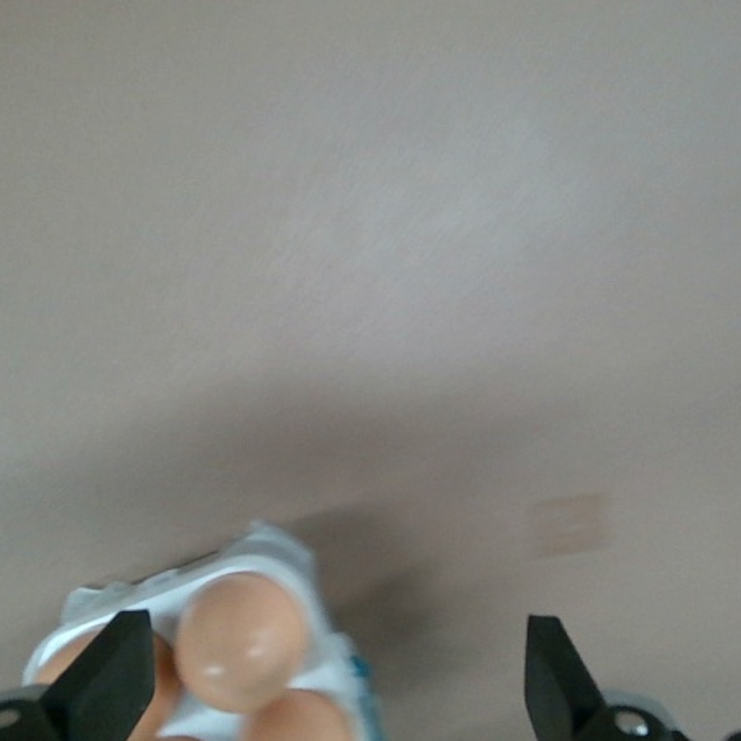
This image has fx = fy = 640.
1. For a two-finger grasp, how wide is the orange-brown egg at column 242, row 639 in centimetres? Answer in JSON.
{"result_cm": 4.0}
2. What depth would a depth sensor at the camera report for the orange-brown egg at column 242, row 639 in centimetres? Answer in JSON.
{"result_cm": 19.1}
